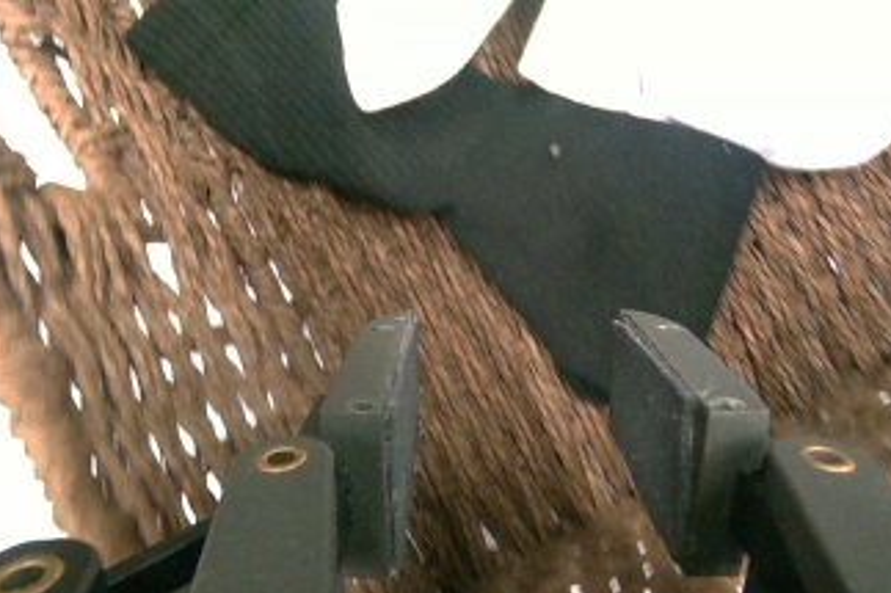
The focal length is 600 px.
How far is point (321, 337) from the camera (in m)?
0.203
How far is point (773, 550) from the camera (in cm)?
6.6
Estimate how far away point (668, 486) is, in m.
0.081
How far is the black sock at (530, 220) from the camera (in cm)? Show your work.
Real size ≈ 18.0 cm
Edge pixels: (191, 100), (718, 288)
Size in the image = √((718 − 191)² + (288 − 100)²) = 560 px
Distance from the camera = focal length × real size ÷ size in the image = 600 × 18.0 ÷ 560 = 19.3 cm
